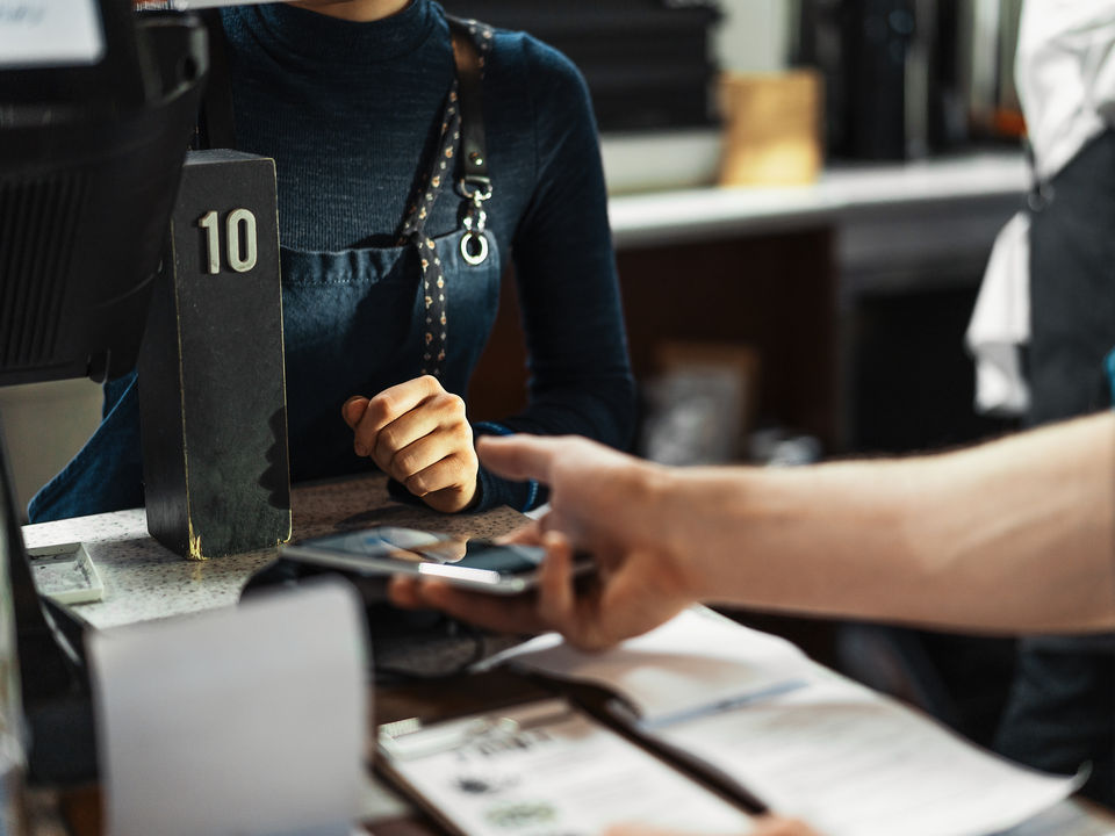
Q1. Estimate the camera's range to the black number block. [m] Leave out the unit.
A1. 1.34

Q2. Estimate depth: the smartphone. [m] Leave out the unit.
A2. 1.19

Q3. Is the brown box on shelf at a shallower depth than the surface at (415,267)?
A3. Nope.

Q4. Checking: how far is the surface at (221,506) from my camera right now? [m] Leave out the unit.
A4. 1.36

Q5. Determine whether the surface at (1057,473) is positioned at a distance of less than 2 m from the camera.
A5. Yep.

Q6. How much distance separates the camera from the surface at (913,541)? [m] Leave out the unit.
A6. 1.13

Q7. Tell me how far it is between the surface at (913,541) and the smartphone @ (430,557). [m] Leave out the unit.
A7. 0.27

